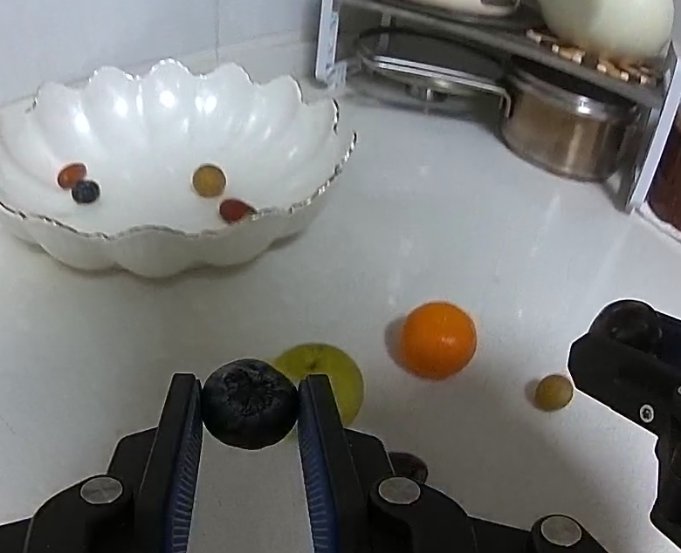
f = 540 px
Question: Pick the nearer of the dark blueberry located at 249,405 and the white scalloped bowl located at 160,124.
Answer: The dark blueberry

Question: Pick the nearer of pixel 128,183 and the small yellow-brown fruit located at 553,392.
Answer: The small yellow-brown fruit located at 553,392

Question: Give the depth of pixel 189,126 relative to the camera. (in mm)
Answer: Approx. 471mm

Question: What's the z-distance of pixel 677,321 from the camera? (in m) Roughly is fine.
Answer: Approx. 0.16m

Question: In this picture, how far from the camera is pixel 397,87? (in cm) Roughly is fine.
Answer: Approx. 68cm

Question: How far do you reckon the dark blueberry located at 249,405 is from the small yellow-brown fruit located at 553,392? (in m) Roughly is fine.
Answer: Approx. 0.23m

